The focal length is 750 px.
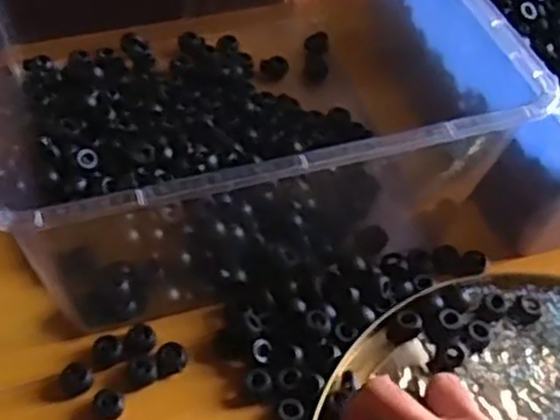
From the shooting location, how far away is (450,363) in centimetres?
44.7

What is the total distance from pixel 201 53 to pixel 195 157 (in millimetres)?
130

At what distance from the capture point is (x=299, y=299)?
17.88 inches

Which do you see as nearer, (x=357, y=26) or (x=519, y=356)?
(x=519, y=356)

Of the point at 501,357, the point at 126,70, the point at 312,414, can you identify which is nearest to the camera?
the point at 312,414

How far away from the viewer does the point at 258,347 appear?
0.433 metres

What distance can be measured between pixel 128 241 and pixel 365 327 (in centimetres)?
15.2

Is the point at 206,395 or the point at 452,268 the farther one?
the point at 452,268

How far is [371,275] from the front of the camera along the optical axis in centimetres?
46.1

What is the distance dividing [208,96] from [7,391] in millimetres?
256

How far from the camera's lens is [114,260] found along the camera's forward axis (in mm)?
448

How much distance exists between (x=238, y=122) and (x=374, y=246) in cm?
13.6

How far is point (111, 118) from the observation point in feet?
1.726

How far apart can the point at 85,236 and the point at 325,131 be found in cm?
19.9

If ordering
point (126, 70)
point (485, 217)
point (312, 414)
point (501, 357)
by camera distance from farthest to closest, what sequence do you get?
point (126, 70) > point (485, 217) > point (501, 357) > point (312, 414)

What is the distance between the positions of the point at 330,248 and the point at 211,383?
11.7cm

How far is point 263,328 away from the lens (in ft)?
1.452

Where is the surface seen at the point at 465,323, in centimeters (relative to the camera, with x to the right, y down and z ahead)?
(11.1, 6.8, 45.5)

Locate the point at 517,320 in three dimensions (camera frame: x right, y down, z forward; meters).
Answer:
(0.147, 0.068, 0.471)

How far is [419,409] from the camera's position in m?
0.352

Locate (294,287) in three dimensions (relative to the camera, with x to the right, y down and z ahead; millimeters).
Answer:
(9, 47, 459)

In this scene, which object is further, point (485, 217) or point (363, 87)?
point (363, 87)

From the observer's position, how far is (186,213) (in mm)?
462
